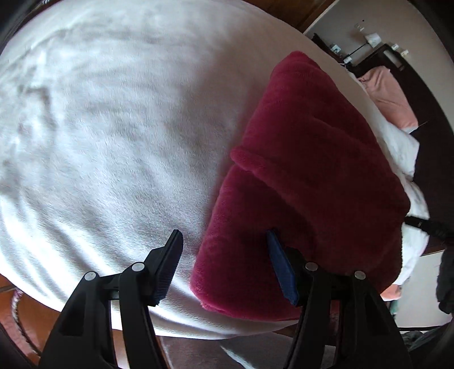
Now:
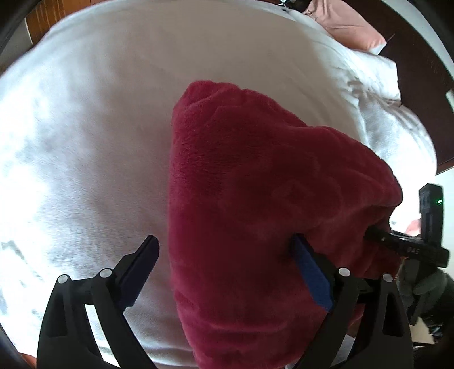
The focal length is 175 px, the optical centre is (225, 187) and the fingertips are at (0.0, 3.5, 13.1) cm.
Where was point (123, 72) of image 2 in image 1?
[235, 38]
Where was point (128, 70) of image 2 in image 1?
[239, 39]
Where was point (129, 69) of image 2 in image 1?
[240, 38]
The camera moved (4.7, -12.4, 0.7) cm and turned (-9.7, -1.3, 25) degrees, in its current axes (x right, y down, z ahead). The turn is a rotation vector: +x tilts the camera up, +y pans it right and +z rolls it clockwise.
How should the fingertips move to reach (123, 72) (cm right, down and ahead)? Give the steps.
Match in image 1: (235, 38)
Lens distortion: too large to triangulate
Estimated depth: about 16.0 cm
Right of the camera: about -13.1 cm
Down from the camera: about -14.9 cm
From the fingertips = (right, down, depth) - fingertips = (-13.1, -14.9, 16.0) - (0.0, 3.5, 13.1) = (-13.1, -18.4, 2.9) cm
Would closing now pinch that exact spot? no
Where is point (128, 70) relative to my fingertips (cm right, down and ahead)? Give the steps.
Match in image 1: (239, 39)
Lens distortion: too large to triangulate
Estimated depth: about 16.2 cm
Right of the camera: about -12.5 cm
Down from the camera: about -15.1 cm
From the fingertips = (right, down, depth) - fingertips = (-12.5, -15.1, 16.2) - (0.0, 3.5, 13.1) = (-12.5, -18.6, 3.1) cm
Would closing now pinch that exact spot? no
